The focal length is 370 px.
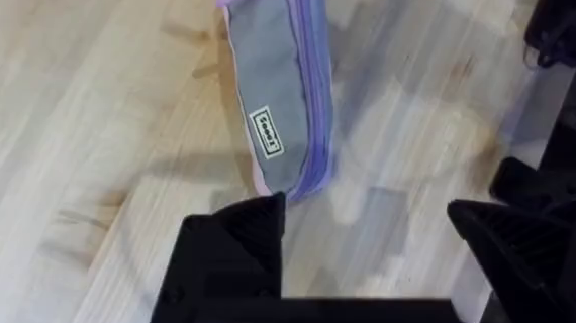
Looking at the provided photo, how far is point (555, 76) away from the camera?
15.24 inches

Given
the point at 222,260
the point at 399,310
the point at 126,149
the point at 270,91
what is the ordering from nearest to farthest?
the point at 399,310 < the point at 222,260 < the point at 270,91 < the point at 126,149

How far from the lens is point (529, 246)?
14.2 centimetres

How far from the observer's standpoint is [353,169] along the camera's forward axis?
1.165 ft

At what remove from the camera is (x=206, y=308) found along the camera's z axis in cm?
9.8

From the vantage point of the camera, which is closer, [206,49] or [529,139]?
[206,49]

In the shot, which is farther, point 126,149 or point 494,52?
point 494,52

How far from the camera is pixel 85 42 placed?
0.33 m

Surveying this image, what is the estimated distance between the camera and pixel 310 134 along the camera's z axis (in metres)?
0.27

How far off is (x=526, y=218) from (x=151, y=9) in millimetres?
333

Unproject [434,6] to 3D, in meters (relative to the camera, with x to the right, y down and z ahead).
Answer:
(0.147, -0.156, 0.373)

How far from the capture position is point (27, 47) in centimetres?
32.4

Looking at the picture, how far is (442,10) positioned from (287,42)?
19.4cm

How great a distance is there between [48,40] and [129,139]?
112 millimetres

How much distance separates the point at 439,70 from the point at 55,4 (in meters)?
0.36

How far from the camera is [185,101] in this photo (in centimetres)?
33.8

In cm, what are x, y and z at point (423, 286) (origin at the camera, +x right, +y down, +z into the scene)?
(13.3, 12.3, 36.0)

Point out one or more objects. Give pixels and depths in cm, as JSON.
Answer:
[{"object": "bag", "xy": [281, 95], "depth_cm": 28.6}]
